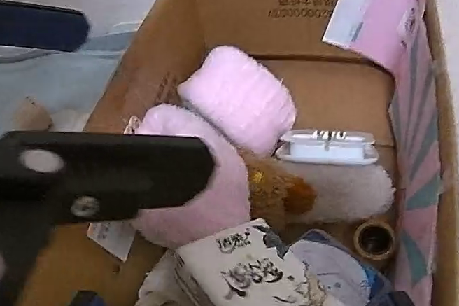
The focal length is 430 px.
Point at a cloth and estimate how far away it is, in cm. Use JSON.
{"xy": [232, 92], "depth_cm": 25.1}
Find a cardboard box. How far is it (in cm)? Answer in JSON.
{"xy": [267, 6], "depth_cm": 26.5}
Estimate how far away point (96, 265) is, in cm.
19.0
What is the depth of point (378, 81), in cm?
28.4
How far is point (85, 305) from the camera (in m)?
0.099
